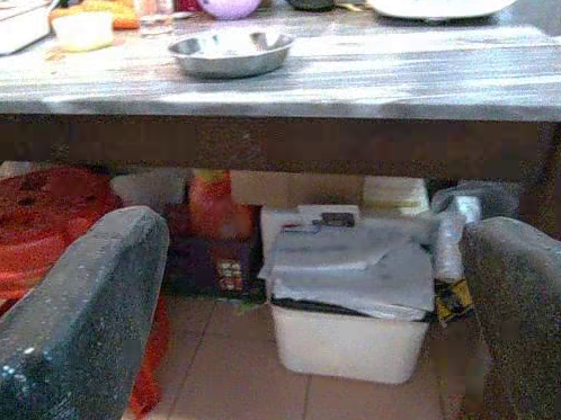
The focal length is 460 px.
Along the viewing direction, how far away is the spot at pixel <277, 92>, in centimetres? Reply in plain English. The spot at pixel <277, 92> lies at roughly 47.4 centimetres from the camera.
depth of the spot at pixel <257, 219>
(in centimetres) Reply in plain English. The camera sees the spot at pixel <257, 219> at a depth of 116.2 centimetres.
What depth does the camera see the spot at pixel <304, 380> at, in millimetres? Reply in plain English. The spot at pixel <304, 380> has a depth from the camera of 1011 millimetres.
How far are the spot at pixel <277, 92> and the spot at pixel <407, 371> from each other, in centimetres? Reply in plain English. The distance from the spot at pixel <277, 92> to the spot at pixel <407, 371> is 72.5 centimetres.
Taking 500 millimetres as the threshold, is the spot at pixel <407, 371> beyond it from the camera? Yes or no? yes
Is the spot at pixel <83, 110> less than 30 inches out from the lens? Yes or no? yes
